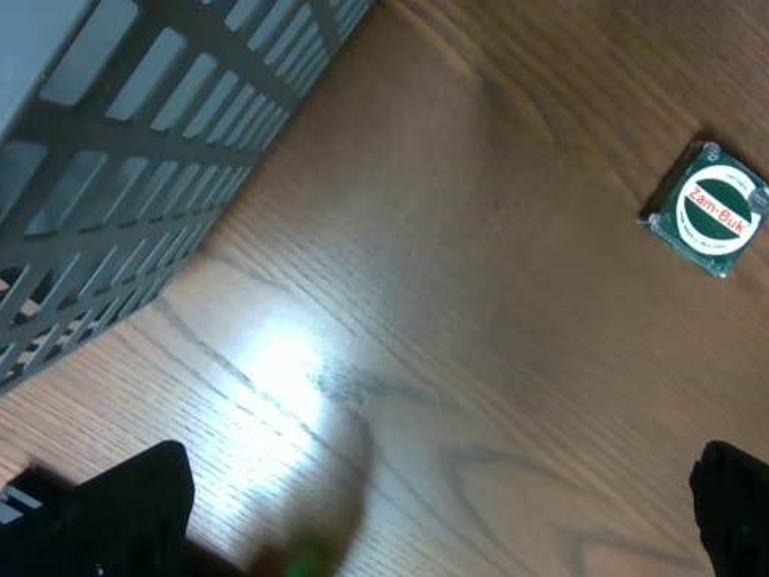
How far does the hand need to go straight ahead to be even with the grey basket near (x=72, y=217)? 7.3cm.
How should I move — left/right, up/down — so the gripper aims at the grey basket near (x=72, y=217)? Left 10.6cm; up 2.5cm.
